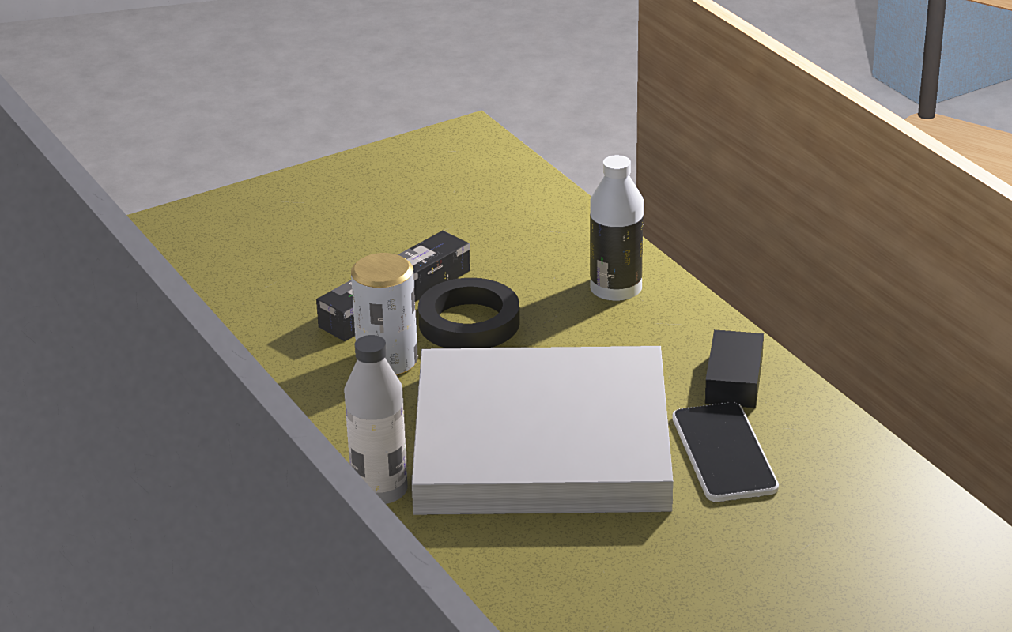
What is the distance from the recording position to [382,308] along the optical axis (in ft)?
7.623

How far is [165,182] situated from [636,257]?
6.984 ft

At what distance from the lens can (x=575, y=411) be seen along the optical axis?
2.250m

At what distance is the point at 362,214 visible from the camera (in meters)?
2.668

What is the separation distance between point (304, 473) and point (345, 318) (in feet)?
3.127

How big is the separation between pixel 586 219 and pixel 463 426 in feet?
1.616

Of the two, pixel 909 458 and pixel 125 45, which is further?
pixel 125 45

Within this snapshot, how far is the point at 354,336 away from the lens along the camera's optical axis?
96.20 inches

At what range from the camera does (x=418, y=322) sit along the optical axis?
2.465 m

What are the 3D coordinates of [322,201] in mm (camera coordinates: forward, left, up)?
(2697, 224, 141)

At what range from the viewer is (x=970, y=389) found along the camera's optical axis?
100.88 inches

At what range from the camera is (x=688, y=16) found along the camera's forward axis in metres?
2.855

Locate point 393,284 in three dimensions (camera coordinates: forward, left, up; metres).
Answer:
(2.311, 0.118, 0.033)

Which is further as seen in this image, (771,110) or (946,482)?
(771,110)

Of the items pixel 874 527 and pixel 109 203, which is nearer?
pixel 109 203

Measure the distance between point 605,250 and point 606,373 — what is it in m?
0.205

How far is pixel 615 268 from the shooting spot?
2.472 m

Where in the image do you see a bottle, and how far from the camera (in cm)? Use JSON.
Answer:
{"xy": [616, 233], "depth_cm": 244.6}
